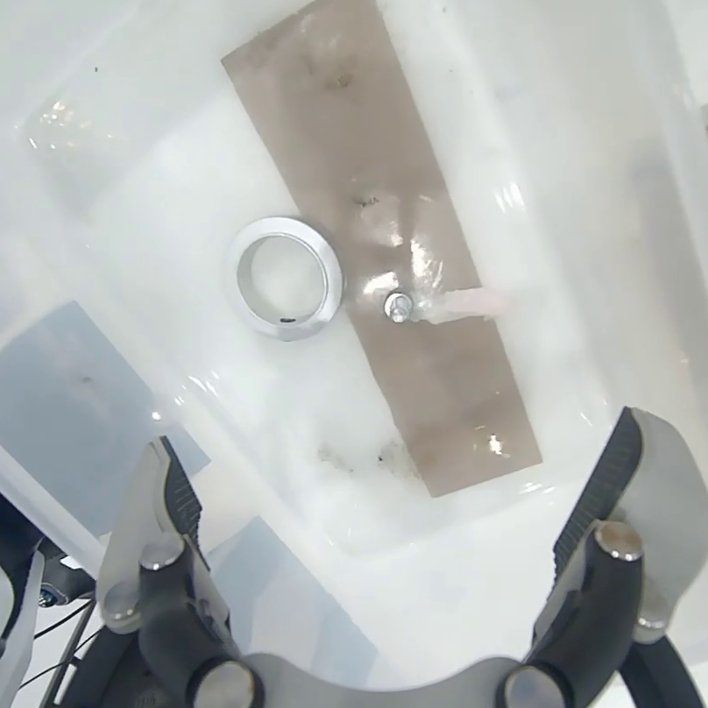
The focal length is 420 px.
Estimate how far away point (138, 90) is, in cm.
15.5
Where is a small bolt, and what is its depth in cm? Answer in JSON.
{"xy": [400, 305], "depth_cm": 18.7}
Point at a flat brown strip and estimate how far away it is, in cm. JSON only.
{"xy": [377, 144], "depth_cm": 16.2}
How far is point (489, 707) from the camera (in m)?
0.058
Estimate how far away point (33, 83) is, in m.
0.152
